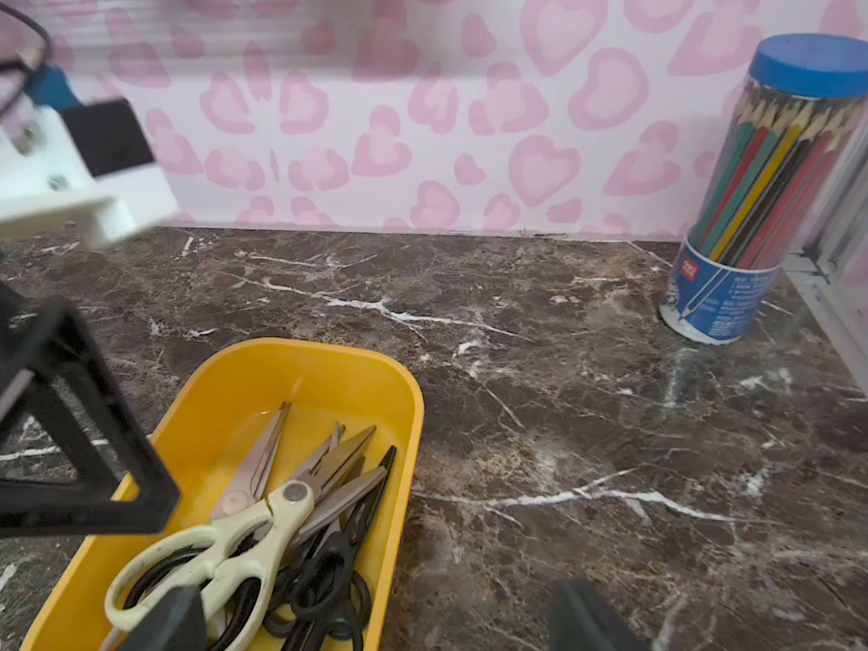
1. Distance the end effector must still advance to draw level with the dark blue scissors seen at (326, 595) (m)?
Close to 0.124 meters.
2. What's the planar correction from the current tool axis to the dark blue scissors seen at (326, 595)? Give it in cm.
Go 2.5 centimeters to the left and 15.9 centimeters down.
